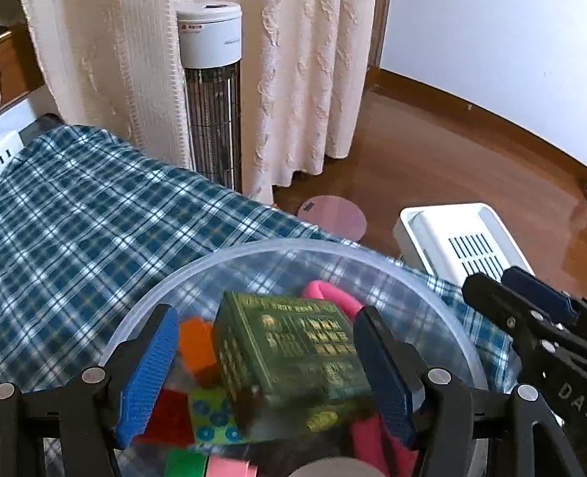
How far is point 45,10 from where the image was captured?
26.7 centimetres

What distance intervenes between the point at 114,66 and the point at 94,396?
480 mm

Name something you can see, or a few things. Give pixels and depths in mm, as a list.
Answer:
- orange block [199,345]: 171 mm
- bowl [405,311]: 226 mm
- green box [295,358]: 132 mm

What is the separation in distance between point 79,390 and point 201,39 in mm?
504

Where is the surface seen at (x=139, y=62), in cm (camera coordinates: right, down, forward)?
(-21.2, -24.7, 37.6)

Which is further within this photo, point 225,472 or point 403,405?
point 225,472

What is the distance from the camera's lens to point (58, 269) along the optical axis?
0.724 feet

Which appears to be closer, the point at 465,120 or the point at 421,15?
the point at 421,15

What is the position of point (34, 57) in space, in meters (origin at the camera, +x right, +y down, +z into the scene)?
(-0.377, -0.266, 0.317)

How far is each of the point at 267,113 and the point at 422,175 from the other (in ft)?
3.533

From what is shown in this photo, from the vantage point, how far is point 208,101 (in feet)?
1.718

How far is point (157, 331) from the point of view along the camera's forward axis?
9.4cm

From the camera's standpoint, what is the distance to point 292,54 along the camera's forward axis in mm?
866

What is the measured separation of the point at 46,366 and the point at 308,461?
185 millimetres

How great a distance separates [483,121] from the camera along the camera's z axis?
2.057 metres

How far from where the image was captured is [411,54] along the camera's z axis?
1.993 meters

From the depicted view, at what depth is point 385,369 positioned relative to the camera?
8.6 centimetres

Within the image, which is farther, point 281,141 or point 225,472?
point 281,141
